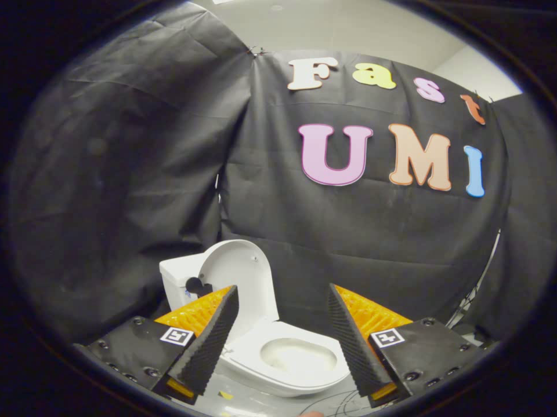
From the spot at (141, 209) to the small white toilet at (286, 353) it is 75 centimeters.
From the spot at (304, 321) to the spot at (377, 260) it is 51 centimeters.
From the spot at (256, 332) to the spot at (192, 196) it is 64 centimeters.
From the spot at (314, 294) to the spot at (308, 132) it is 85 centimeters.
Between the spot at (141, 209) and the spot at (304, 321), the lens is nearest to the spot at (141, 209).
The small white toilet at (286, 353) appears at a camera distance of 47 centimeters.
